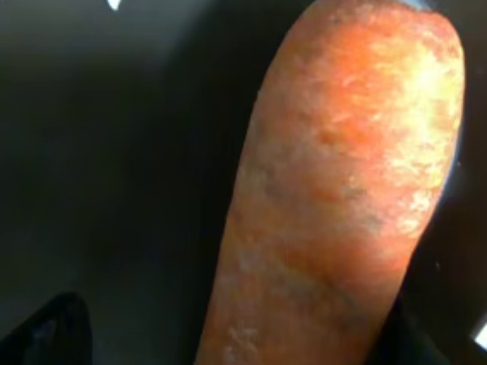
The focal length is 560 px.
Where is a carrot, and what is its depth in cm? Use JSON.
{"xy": [357, 112], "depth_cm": 7.1}
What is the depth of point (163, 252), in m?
0.103
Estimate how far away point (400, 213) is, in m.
0.073
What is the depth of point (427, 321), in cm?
7.9
